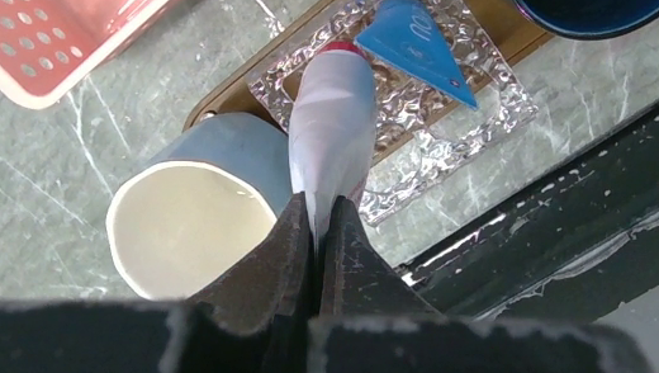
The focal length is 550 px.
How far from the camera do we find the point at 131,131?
15.18 inches

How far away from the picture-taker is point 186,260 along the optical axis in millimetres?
290

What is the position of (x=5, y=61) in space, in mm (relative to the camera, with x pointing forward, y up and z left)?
(288, 66, 170)

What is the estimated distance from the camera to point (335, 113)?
16.6 cm

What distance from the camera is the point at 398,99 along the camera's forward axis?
25.2 centimetres

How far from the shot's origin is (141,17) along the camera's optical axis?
270 mm

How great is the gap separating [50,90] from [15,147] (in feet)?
0.407

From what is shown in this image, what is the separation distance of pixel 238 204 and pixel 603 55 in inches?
9.84

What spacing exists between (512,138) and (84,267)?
1.099 feet

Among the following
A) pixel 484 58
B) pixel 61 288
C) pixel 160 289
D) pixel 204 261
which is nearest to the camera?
pixel 484 58

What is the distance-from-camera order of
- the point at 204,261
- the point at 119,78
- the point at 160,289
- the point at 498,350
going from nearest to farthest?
the point at 498,350
the point at 160,289
the point at 204,261
the point at 119,78

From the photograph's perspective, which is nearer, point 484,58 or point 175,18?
point 484,58

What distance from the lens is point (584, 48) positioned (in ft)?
1.101

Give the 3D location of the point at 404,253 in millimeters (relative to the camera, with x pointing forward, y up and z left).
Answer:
(407, -48, -56)

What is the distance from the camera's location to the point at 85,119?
0.385m

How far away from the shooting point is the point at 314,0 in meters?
0.339

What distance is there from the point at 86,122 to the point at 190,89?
3.15 inches

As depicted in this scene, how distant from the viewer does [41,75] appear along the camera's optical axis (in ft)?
0.997

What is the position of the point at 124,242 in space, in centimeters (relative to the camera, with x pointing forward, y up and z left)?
(26.4, -2.6, 9.6)

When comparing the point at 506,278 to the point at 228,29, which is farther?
the point at 506,278

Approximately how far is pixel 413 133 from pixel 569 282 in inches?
8.60

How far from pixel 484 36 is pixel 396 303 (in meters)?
0.185

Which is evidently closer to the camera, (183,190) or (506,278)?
(183,190)
